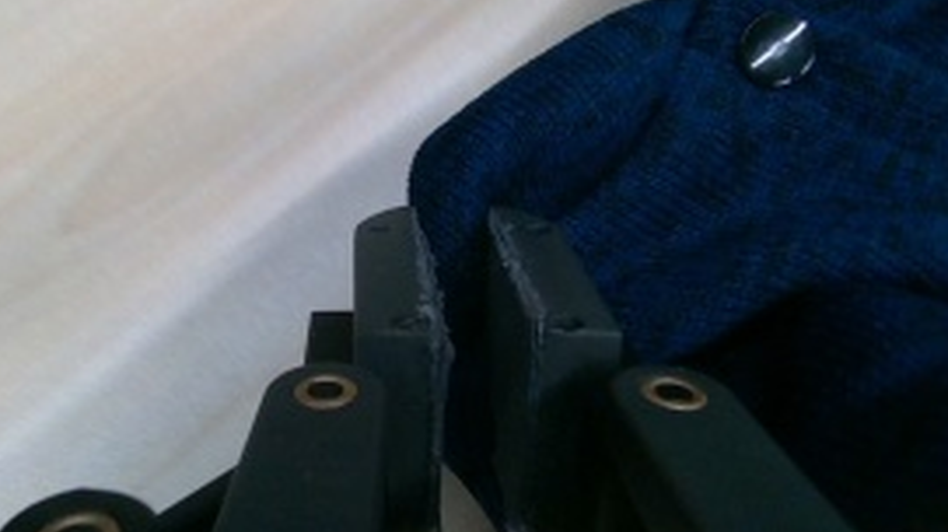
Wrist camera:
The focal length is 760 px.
will need to grip the small metal snap @ 774,50, how wide is it
(in cm) Tell me briefly. -> roughly 1.2 cm
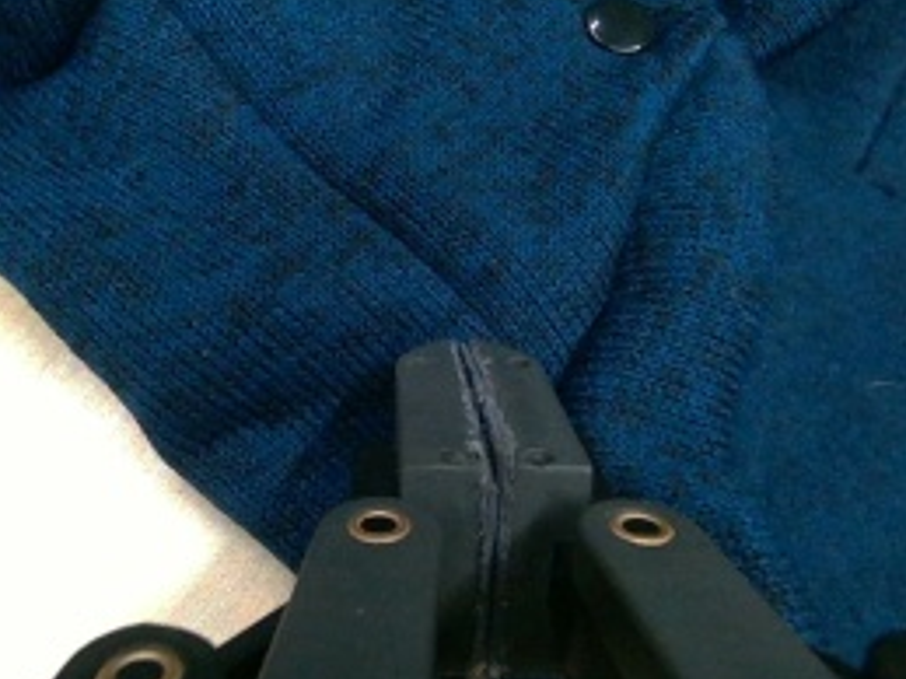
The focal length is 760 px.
will need to grip the dark snap @ 617,22, how wide is it
(in cm) Tell me briefly. -> roughly 1.3 cm
